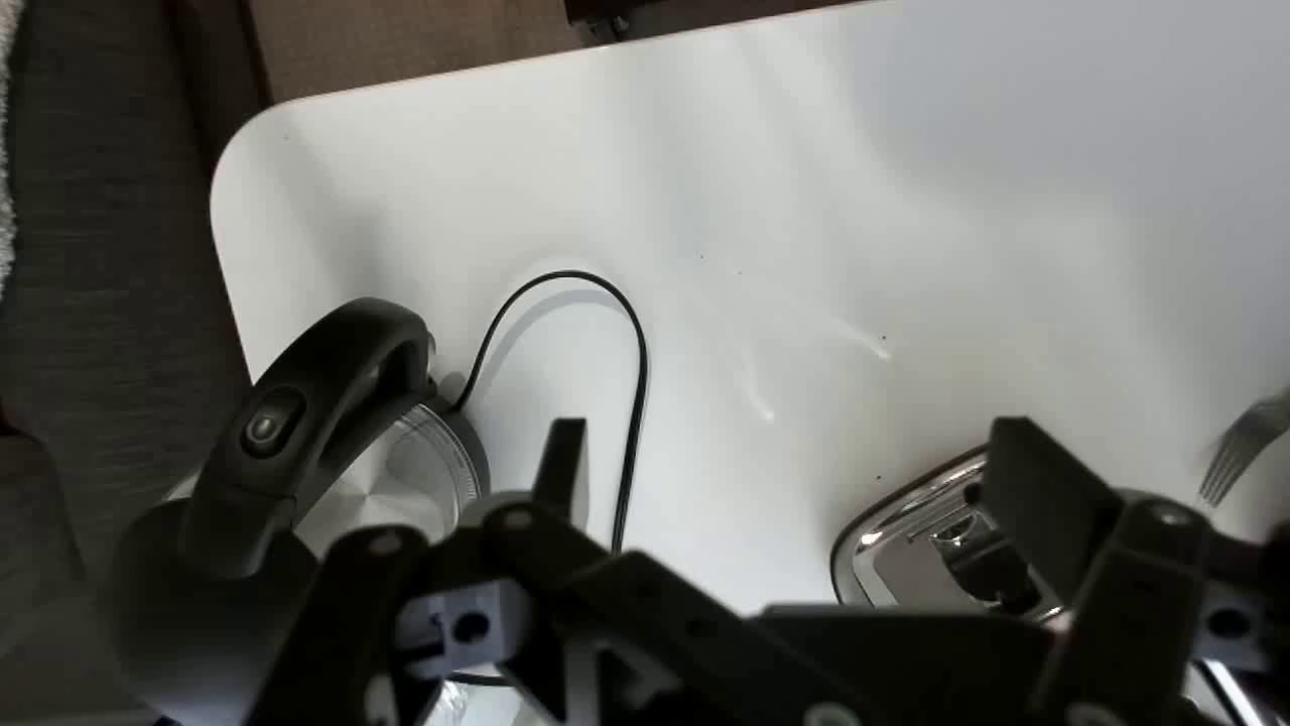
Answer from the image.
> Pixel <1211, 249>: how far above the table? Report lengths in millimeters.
Approx. 0 millimeters
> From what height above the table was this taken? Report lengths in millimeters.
Approx. 498 millimeters
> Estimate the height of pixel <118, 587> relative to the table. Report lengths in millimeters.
Approx. 227 millimeters
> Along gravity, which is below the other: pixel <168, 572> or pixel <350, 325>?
Pixel <350, 325>
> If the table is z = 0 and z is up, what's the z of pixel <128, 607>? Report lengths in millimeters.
Approx. 234 millimeters
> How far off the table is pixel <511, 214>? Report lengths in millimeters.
Approx. 0 millimeters
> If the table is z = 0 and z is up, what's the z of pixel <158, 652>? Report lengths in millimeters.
Approx. 242 millimeters
